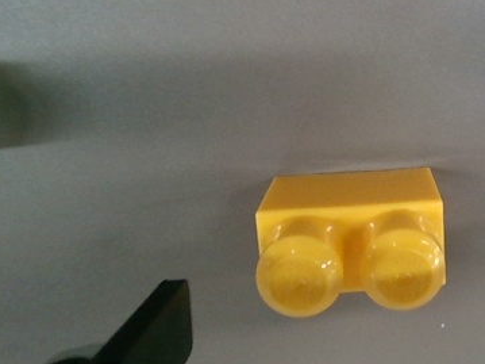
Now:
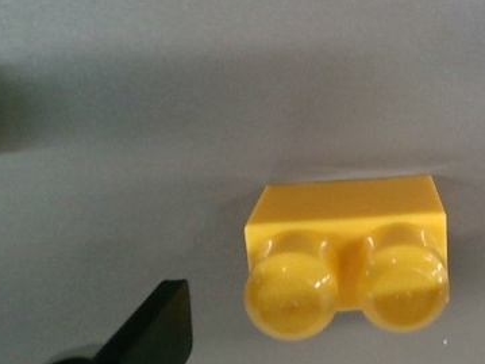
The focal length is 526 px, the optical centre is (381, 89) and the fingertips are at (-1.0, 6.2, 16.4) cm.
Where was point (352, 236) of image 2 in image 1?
[355, 222]
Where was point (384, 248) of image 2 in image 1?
[385, 232]
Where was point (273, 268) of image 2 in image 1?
[282, 250]
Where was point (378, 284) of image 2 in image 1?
[380, 265]
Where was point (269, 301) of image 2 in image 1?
[279, 280]
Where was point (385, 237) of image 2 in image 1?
[386, 223]
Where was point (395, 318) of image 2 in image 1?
[395, 297]
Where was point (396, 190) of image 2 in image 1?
[396, 180]
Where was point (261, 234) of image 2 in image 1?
[270, 220]
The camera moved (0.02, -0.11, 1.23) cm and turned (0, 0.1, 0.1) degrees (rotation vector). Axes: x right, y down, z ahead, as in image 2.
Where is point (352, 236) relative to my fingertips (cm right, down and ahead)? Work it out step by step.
Same point in image 1: (355, 222)
Lens distortion: small
Corrected for the turn = (355, 222) rotated by (0, -0.1, -0.1) degrees = (354, 222)
Disparity in y = 222 - 236 = -14 px
Pixels from centre = 222 - 89 = 133 px
Depth = (focal length × move down - pixels from centre × move ahead) / disparity = (526 × (-0.11) - 133 × 1.23) / (-14) = (-57.86 - 163.59) / (-14) = -221.45 / (-14) = 15.8 cm
Right of the camera = (x - centre x) × depth / focal length = (352 - 381) × 15.8 / 526 = -0.9 cm
Down from the camera = (y - centre y) × depth / focal length = (236 - 89) × 15.8 / 526 = 4.4 cm
Offset = (right, down, depth) - fingertips = (-0.9, 4.4, 15.8) - (-1.0, 6.2, 16.4) = (0.1, -1.8, -0.6) cm
Between the fingers? no
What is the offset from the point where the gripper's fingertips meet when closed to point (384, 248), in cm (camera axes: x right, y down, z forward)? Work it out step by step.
Same point in image 1: (385, 232)
Lens distortion: small
Corrected for the turn = (385, 232) rotated by (0, -0.1, -0.1) degrees = (384, 232)
Disparity in y = 232 - 248 = -16 px
Pixels from centre = 232 - 89 = 143 px
Depth = (focal length × move down - pixels from centre × move ahead) / disparity = (526 × (-0.11) - 143 × 1.23) / (-16) = (-57.86 - 175.89) / (-16) = -233.75 / (-16) = 14.6 cm
Right of the camera = (x - centre x) × depth / focal length = (384 - 381) × 14.6 / 526 = 0.1 cm
Down from the camera = (y - centre y) × depth / focal length = (248 - 89) × 14.6 / 526 = 4.4 cm
Offset = (right, down, depth) - fingertips = (0.1, 4.4, 14.6) - (-1.0, 6.2, 16.4) = (1.1, -1.8, -1.8) cm
Between the fingers? no
